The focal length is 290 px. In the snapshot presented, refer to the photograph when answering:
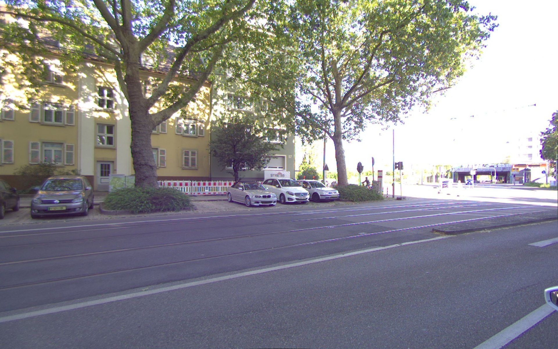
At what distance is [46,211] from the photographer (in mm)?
10595

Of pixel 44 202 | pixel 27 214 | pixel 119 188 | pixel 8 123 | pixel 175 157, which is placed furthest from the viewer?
pixel 175 157

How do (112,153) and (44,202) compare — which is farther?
(112,153)

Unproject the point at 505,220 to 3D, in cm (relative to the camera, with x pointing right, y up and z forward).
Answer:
(726, -134, 925)

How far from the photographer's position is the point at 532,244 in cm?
638

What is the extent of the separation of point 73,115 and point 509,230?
27205mm

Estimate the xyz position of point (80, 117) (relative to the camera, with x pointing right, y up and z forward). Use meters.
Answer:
(-15.62, 4.44, 22.26)

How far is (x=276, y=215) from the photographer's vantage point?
34.7ft

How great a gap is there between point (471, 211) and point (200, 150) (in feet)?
73.7

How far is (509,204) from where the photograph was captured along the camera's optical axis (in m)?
15.8

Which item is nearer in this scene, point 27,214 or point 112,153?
point 27,214

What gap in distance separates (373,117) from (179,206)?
2360 cm

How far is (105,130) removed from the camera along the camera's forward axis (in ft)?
83.7

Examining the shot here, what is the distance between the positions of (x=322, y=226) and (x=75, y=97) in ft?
76.2

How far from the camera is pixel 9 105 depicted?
20105mm

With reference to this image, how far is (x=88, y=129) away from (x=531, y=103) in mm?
29669

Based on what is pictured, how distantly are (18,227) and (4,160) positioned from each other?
1720 cm

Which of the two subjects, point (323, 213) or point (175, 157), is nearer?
point (323, 213)

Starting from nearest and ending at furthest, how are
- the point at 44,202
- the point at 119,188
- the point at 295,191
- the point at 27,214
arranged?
the point at 44,202
the point at 27,214
the point at 119,188
the point at 295,191

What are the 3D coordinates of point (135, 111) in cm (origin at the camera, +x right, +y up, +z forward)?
(-709, 304, 1396)

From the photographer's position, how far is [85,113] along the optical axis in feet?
73.6

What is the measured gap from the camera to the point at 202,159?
2770 centimetres

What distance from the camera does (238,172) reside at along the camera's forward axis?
29.2 metres
